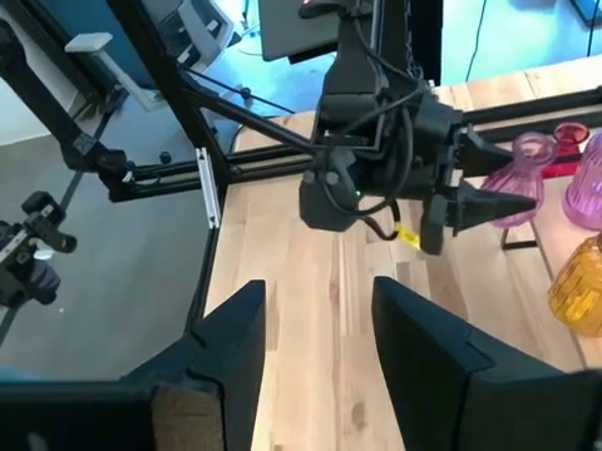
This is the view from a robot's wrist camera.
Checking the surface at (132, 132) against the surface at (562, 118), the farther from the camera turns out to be the surface at (132, 132).
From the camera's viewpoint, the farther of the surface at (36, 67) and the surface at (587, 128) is the surface at (36, 67).
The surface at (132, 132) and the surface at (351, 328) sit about 97.7 inches from each other.
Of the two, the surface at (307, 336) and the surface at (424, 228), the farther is the surface at (307, 336).
